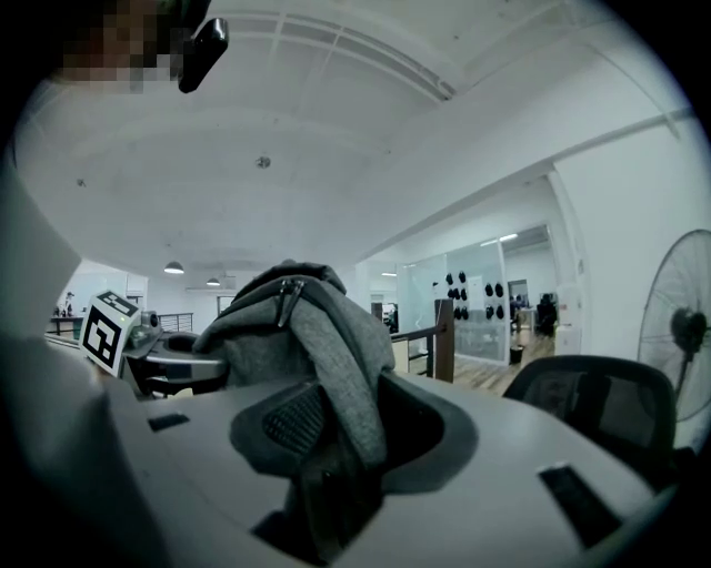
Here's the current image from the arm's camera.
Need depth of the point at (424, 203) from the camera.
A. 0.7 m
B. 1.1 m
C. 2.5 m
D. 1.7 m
D

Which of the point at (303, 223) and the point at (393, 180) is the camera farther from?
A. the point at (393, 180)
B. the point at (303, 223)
B

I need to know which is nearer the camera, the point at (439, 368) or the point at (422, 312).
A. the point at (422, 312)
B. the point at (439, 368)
B

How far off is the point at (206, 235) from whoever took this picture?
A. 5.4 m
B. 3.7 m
B

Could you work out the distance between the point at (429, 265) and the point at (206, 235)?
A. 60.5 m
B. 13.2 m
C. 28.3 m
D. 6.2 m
D

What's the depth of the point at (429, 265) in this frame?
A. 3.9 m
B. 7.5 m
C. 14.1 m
A

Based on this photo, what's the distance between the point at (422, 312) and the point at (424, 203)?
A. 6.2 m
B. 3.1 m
B

